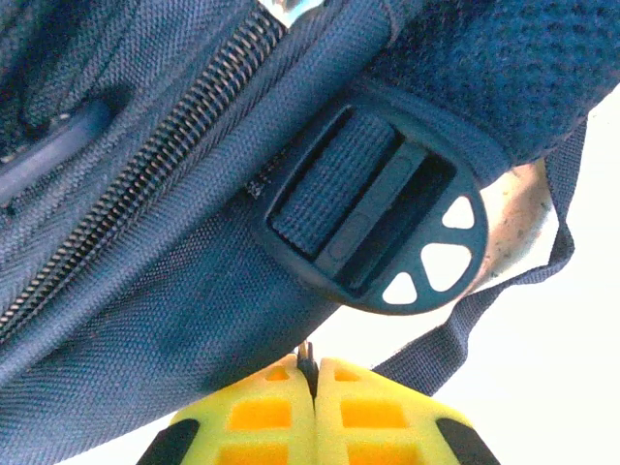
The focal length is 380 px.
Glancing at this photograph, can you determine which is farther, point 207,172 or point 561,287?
point 561,287

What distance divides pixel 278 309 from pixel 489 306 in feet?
0.288

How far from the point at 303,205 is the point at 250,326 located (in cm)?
3.1

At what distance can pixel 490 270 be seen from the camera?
14.3 cm

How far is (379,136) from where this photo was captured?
0.275 ft

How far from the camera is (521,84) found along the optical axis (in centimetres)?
8.6

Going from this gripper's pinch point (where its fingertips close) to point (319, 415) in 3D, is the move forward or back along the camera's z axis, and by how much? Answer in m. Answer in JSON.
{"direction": "back", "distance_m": 0.028}

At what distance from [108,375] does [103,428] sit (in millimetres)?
13

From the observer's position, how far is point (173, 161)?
0.082m

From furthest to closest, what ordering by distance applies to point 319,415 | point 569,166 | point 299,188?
1. point 569,166
2. point 299,188
3. point 319,415

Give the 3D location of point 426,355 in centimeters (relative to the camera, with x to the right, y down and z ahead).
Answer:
(4.2, 4.3, 13.8)

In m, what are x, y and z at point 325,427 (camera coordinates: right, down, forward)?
(0.002, 0.031, 0.061)

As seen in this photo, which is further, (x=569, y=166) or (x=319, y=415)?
(x=569, y=166)

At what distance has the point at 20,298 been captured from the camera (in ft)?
0.266

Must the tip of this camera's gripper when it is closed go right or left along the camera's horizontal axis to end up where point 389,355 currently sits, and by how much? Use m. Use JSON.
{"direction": "right", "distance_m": 0.030}

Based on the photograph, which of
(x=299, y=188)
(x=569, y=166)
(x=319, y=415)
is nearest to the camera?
(x=319, y=415)

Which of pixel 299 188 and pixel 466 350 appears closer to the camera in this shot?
pixel 299 188

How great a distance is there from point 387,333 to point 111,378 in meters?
0.101

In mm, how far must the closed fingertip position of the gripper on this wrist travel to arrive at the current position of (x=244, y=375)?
18

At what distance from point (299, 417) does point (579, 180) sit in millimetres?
132

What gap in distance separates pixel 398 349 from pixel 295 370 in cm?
8.1

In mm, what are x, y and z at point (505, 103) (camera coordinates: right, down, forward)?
(45, -31, 88)

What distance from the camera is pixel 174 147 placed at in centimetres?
8.2

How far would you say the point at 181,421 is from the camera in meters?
0.062

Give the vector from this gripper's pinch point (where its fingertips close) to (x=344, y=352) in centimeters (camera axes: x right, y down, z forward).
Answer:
(1.2, 1.2, 6.0)

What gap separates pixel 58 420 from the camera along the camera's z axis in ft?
0.263

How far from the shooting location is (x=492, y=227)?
0.140 m
